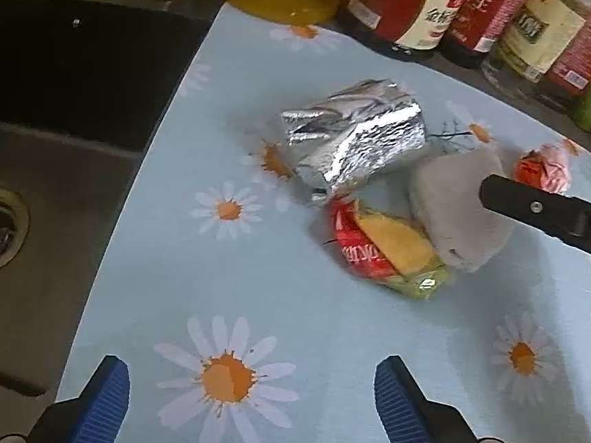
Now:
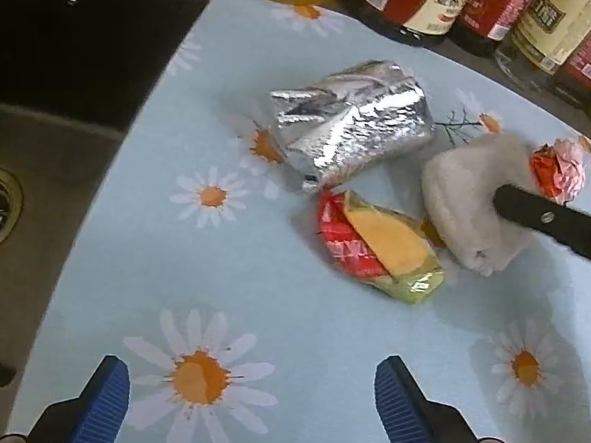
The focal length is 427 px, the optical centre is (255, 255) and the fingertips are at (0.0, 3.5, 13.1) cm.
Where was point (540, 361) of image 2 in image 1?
[535, 351]
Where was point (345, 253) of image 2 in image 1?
[359, 257]
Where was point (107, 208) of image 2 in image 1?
[131, 224]
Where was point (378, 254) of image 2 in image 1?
[388, 256]
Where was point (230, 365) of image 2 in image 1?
[255, 365]
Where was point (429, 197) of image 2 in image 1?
[429, 204]
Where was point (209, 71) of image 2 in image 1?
[219, 91]
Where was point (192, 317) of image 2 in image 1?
[217, 322]
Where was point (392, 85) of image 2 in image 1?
[391, 102]
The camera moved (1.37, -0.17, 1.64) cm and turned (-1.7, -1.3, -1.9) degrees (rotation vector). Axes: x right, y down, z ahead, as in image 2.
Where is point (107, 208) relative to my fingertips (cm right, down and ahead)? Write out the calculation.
Same point in image 1: (131, 224)
Lens distortion: too large to triangulate
Depth by eye ~ 20.1 cm
Right of the camera ~ -7.3 cm
Down from the camera ~ -2.3 cm
Offset = (right, down, depth) - fingertips = (-7.3, -2.3, 20.1) - (0.0, 3.5, 13.1) = (-7.3, -5.8, 7.0) cm
Would closing now pinch that exact spot? no
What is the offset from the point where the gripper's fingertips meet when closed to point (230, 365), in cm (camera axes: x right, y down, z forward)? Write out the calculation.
Same point in image 1: (255, 365)
Lens distortion: small
Without the rotation = (255, 365) rotated by (1.7, 1.3, 1.9) degrees = (261, 352)
Parallax in x = 261 - 230 = 31 px
Pixels from centre = 261 - 255 = 6 px
Depth = (focal length * move right - pixels from centre * move ahead) / parallax = (427 * 1.37 - 6 * 1.64) / 31 = (584.99 - 9.84) / 31 = 575.15 / 31 = 18.6 cm
Right of the camera = (x - centre x) * depth / focal length = (230 - 255) * 18.6 / 427 = -1.1 cm
Down from the camera = (y - centre y) * depth / focal length = (365 - 255) * 18.6 / 427 = 4.8 cm
Offset = (right, down, depth) - fingertips = (-1.1, 4.8, 18.6) - (0.0, 3.5, 13.1) = (-1.1, 1.3, 5.5) cm
Would closing now pinch that exact spot? no
